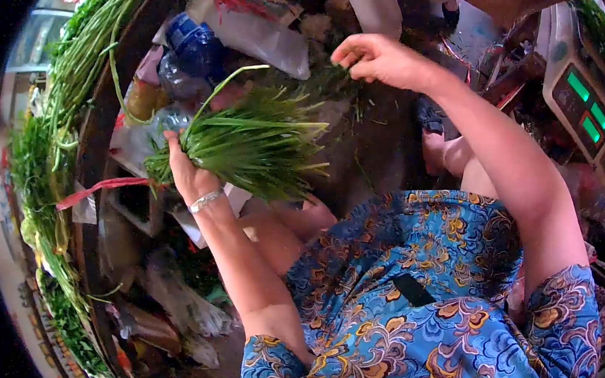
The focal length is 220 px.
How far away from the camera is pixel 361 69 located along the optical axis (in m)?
0.25

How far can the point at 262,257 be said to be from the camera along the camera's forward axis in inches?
14.49

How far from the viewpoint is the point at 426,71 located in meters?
0.20

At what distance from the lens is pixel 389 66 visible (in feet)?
0.74

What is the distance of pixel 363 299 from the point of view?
1.122ft

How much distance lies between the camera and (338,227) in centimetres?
46.3

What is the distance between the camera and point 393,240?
0.45 metres
